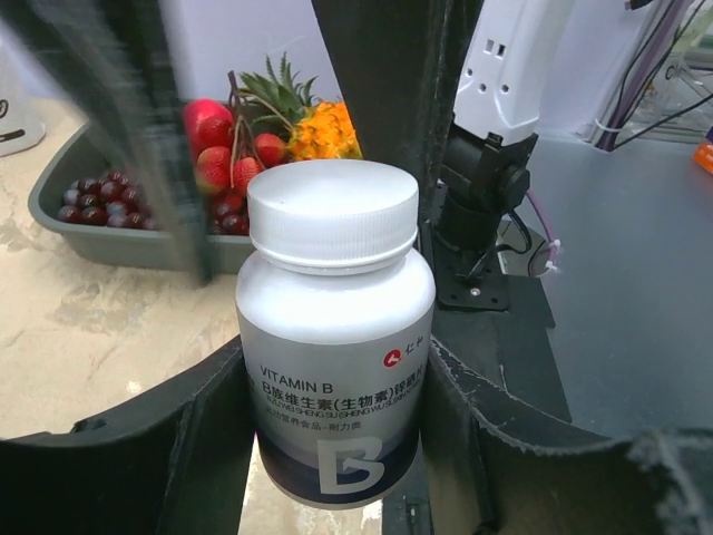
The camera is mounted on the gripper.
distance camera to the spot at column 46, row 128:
58 centimeters
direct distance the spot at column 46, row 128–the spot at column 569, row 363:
70 centimeters
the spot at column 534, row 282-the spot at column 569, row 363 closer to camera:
the spot at column 569, row 363
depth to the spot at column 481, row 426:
7 centimeters
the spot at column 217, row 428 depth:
10 centimeters
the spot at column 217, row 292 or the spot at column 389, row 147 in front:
the spot at column 389, row 147
